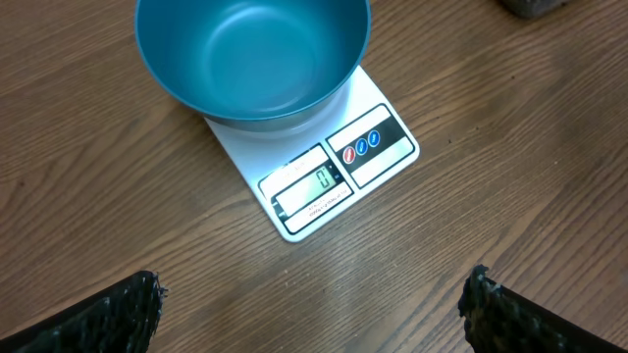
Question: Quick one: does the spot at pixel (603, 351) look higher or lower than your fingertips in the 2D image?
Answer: lower

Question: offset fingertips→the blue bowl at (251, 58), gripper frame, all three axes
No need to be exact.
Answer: 2 inches left, 2 inches up, 9 inches forward

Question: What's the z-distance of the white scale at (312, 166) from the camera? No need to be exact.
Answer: 11 inches

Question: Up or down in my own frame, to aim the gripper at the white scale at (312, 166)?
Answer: down

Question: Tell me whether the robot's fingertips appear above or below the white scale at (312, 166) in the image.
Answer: below

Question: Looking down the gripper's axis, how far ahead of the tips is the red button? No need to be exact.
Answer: 8 inches

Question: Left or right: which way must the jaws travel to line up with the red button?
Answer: right

